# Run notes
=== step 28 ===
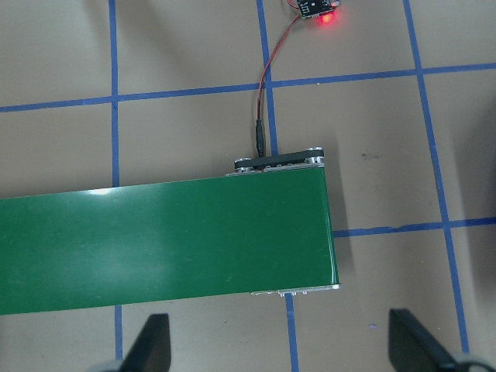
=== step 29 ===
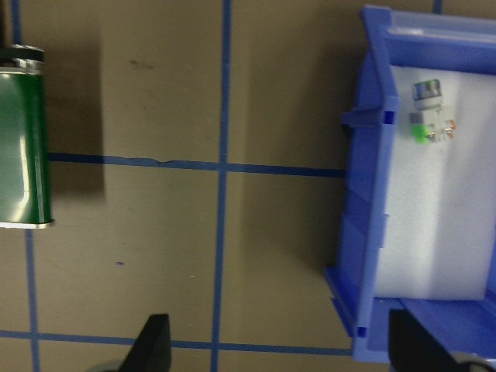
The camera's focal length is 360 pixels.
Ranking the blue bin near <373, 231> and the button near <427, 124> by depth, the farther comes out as the button.
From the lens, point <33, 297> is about four hundred fifty-five millimetres away.
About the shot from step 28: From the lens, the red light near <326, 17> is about five hundred fifty-eight millimetres away.
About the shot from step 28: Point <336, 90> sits five hundred forty-five millimetres from the camera.
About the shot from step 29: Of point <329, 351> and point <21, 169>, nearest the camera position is point <21, 169>.
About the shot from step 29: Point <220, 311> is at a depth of four hundred fifty-eight millimetres.
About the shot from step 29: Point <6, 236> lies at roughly four hundred thirty-nine millimetres from the camera.
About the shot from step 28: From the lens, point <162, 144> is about five hundred thirty-six millimetres away.
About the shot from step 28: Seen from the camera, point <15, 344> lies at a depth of four hundred ninety-eight millimetres.
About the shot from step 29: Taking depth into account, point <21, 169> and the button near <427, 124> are four hundred thirty-nine millimetres apart.
